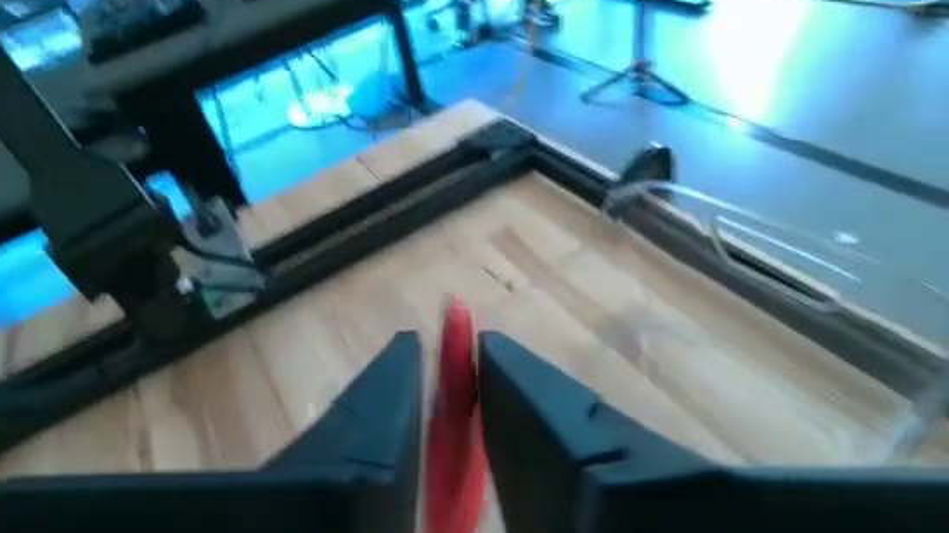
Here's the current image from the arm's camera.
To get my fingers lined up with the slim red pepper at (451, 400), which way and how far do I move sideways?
0.2 cm to the left or so.
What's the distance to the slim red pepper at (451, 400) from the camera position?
Estimated at 10.5 cm.
